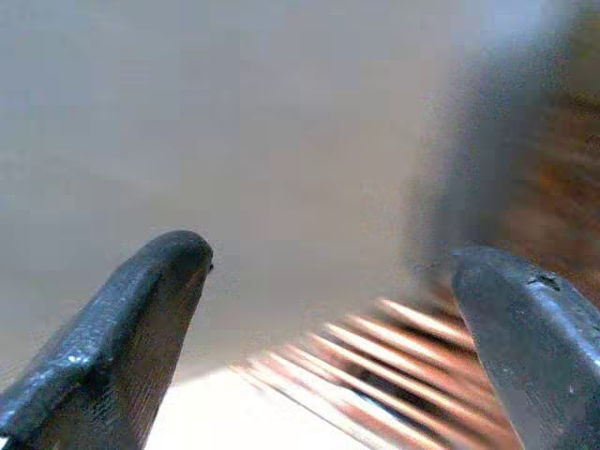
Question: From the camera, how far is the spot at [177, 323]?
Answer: approx. 0.08 m

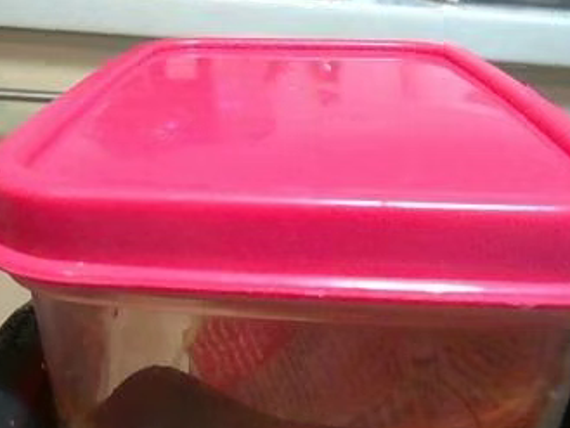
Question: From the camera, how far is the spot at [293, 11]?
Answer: approx. 0.60 m

